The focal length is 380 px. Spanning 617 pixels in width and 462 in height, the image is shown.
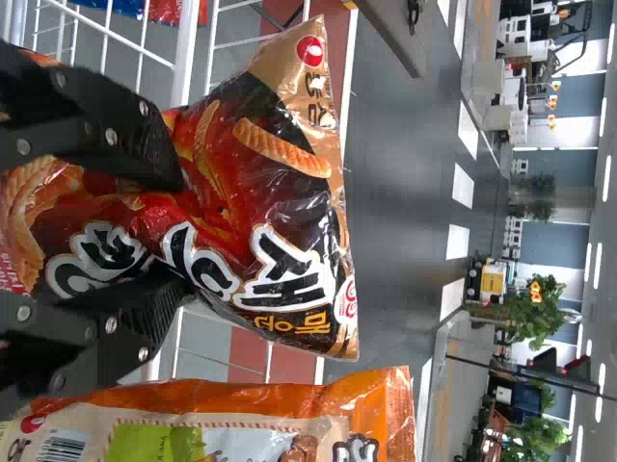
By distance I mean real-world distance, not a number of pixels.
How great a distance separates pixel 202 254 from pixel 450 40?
5125 mm

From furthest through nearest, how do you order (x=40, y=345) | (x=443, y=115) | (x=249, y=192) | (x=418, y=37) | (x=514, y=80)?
(x=514, y=80) > (x=443, y=115) > (x=418, y=37) > (x=249, y=192) > (x=40, y=345)

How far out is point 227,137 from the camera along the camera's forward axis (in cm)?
15.1

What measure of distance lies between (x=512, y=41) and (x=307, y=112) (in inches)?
295.66

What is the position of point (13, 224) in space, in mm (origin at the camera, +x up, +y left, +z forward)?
(2, 128, 161)

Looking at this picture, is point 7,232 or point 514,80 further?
point 514,80

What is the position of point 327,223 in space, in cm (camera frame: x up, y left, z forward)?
(0.2, -0.6, 15.6)

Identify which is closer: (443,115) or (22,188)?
(22,188)

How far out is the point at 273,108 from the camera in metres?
0.150

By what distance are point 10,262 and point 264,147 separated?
0.125m

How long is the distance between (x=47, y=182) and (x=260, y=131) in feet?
0.315

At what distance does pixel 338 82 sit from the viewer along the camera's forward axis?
231.8 cm

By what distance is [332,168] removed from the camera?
0.517 feet

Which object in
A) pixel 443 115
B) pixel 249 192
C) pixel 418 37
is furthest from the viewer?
pixel 443 115

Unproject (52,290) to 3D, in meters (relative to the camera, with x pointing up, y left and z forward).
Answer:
(-0.027, 0.113, 0.163)

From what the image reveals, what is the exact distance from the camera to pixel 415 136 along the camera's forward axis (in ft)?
12.218

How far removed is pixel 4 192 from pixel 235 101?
103 mm

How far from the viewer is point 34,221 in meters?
0.162

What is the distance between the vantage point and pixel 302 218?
0.497 feet

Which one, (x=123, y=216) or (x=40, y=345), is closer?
(x=40, y=345)

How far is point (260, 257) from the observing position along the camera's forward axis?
0.150 metres

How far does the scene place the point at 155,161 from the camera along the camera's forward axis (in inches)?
5.70

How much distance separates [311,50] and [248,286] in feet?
0.331
